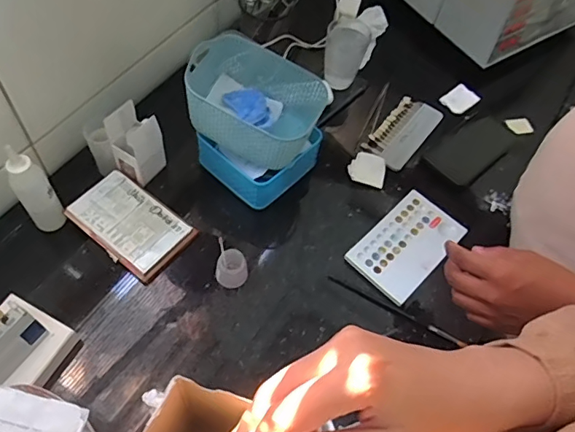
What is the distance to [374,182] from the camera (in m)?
0.721

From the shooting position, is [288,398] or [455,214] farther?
[455,214]

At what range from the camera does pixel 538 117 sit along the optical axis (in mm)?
1174

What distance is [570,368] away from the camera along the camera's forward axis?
282 mm

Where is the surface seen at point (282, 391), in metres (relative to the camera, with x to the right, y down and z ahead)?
(-0.003, 0.084, 0.231)

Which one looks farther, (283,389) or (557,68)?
(557,68)

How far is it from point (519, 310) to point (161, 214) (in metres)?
0.440

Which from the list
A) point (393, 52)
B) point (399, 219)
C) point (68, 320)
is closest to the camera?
point (68, 320)

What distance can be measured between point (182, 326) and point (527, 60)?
0.922m

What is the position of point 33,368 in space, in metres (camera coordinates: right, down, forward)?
(-0.274, 0.164, 0.509)

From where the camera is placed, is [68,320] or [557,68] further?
[557,68]

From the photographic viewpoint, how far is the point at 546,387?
268 mm

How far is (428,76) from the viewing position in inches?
40.86

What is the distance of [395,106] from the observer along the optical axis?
80.8cm

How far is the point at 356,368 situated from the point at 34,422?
13.66 inches

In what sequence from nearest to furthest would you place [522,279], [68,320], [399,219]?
[522,279], [68,320], [399,219]

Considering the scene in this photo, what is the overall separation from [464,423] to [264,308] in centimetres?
37.1

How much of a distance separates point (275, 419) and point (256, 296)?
0.390 meters

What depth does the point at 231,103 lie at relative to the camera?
0.679 m

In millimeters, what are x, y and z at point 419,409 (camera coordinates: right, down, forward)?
(64, 95, 238)

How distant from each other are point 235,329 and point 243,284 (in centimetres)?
6.1

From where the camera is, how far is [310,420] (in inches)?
8.58

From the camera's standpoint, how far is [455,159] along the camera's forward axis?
896mm
